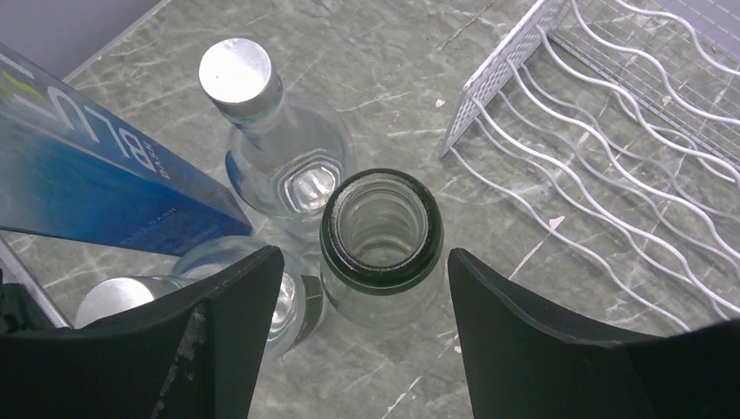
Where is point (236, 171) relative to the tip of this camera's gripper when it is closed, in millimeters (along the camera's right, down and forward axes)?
(-88, -43, 103)

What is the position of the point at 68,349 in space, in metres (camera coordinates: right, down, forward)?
(-0.041, 0.019, 0.050)

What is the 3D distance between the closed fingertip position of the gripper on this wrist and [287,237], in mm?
256

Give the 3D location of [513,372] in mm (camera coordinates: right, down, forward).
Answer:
(28, 34, 77)

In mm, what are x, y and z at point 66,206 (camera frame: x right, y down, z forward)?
(-158, -1, 191)

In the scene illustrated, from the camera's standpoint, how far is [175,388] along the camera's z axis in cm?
7.5

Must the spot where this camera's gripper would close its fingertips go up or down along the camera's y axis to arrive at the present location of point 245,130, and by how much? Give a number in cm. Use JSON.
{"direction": "up", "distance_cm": 5.7}

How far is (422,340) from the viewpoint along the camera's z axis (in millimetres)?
368

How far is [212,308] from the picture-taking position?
0.091 meters

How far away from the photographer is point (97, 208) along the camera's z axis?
20.7 centimetres

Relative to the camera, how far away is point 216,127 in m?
0.419

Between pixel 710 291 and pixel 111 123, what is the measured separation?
0.522 metres

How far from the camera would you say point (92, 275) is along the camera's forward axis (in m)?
0.387

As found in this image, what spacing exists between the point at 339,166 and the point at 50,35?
409mm

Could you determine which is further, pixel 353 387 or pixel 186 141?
pixel 186 141

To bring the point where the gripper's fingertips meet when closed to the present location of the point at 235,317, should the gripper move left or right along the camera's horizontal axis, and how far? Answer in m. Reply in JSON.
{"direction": "left", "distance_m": 0.034}

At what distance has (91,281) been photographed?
38.6cm

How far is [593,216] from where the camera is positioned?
39.1 cm

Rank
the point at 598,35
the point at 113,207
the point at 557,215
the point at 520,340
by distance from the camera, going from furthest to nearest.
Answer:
the point at 598,35 > the point at 557,215 > the point at 113,207 > the point at 520,340

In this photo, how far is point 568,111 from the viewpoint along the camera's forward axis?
0.416 m

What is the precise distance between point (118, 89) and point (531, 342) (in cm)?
51.3

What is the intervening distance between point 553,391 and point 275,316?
0.218 meters

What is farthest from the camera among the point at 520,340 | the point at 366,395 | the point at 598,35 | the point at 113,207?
the point at 598,35

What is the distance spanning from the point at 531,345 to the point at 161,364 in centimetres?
6.9

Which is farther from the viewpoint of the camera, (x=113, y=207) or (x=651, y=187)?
(x=651, y=187)

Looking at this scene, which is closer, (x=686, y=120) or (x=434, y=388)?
(x=434, y=388)

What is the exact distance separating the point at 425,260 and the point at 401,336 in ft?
0.960
